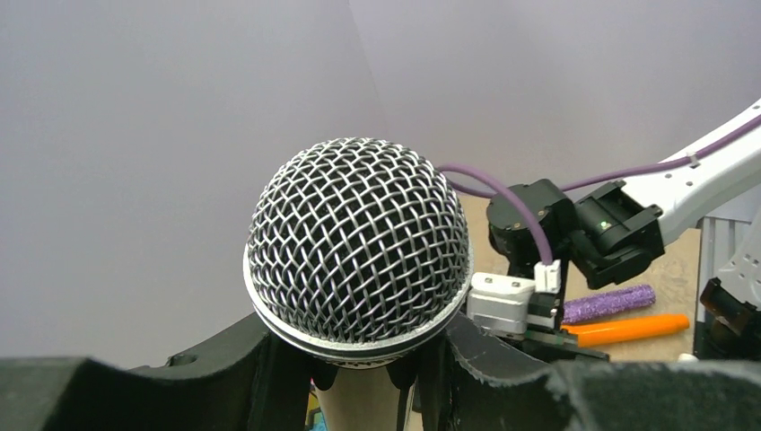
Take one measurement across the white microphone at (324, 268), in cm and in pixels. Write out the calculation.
True size ≈ 4.6 cm
Endpoints: (250, 233), (445, 325)
Size in the image = √((445 − 250)² + (325 − 233)²) = 216 px
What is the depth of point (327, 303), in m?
0.07
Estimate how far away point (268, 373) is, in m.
0.08
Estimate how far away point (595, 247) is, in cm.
35.4
